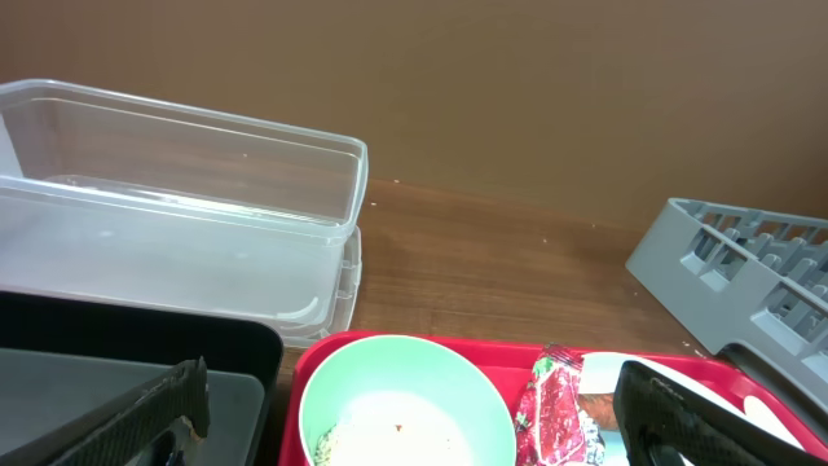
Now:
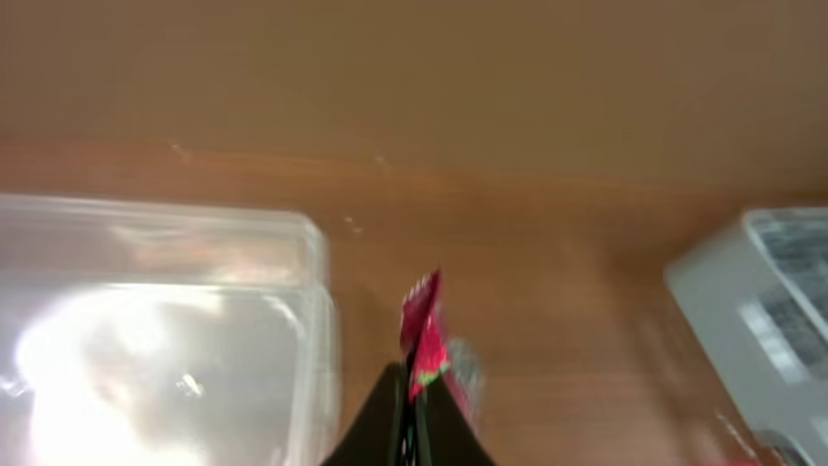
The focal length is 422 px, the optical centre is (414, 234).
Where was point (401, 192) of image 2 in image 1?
[411, 197]
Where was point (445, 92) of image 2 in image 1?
[449, 117]
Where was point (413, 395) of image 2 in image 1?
on the gripper
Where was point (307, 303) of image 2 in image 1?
[339, 230]
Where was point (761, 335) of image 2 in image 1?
[699, 273]
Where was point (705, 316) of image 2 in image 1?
[659, 279]
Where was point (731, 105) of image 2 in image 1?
[649, 147]
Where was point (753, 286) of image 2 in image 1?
[684, 239]
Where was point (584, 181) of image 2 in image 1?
[553, 210]
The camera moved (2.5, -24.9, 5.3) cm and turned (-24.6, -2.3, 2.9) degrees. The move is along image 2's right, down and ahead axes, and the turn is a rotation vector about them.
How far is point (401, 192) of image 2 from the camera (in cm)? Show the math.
In image 1: (411, 197)
Lens distortion: small
Corrected for the turn = (411, 197) rotated by (24.6, 2.3, -2.9) degrees = (422, -6)
Shift in y = -6 − 192 = -198 px
Pixels from centre = -6 − 234 = -240 px
Depth = (focal length × move down − pixels from centre × move ahead) ÷ shift = (422 × (-24.9) − (-240) × 5.3) ÷ (-198) = (-10507.8 − (-1272)) ÷ (-198) = -9235.8 ÷ (-198) = 46.6 cm
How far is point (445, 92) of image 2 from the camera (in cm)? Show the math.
In image 1: (449, 117)
Lens distortion: small
Corrected for the turn = (449, 117) rotated by (24.6, 2.3, -2.9) degrees = (465, -125)
Shift in y = -125 − 92 = -217 px
Pixels from centre = -125 − 234 = -359 px
Depth = (focal length × move down − pixels from centre × move ahead) ÷ shift = (422 × (-24.9) − (-359) × 5.3) ÷ (-217) = (-10507.8 − (-1902.7)) ÷ (-217) = -8605.1 ÷ (-217) = 39.7 cm
